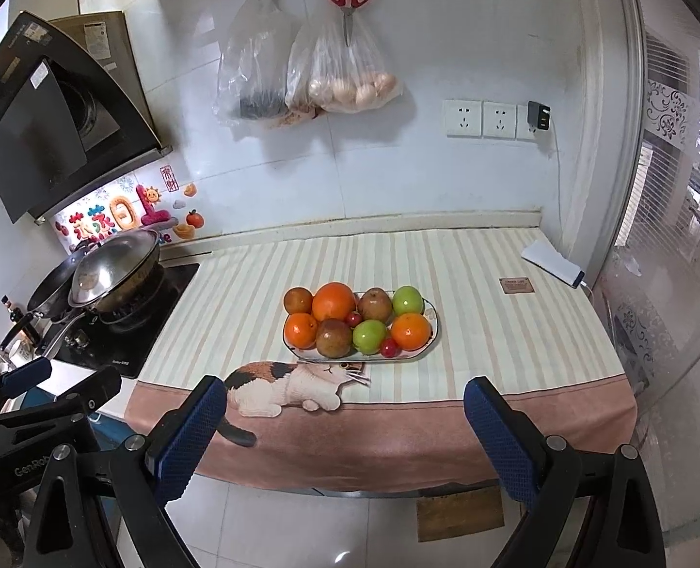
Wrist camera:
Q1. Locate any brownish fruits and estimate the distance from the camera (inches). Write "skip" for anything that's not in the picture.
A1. 334,338, 17.9 in

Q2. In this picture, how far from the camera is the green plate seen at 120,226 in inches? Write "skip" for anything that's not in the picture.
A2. skip

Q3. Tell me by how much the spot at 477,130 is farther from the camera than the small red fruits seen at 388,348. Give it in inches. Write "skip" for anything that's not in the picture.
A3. 4.8 in.

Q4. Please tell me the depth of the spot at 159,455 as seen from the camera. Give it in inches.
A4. 2.5 in.

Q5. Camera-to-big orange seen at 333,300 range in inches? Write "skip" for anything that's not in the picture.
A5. 19.9 in.

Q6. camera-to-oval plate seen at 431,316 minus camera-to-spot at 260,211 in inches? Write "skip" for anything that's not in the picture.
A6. -10.1 in.

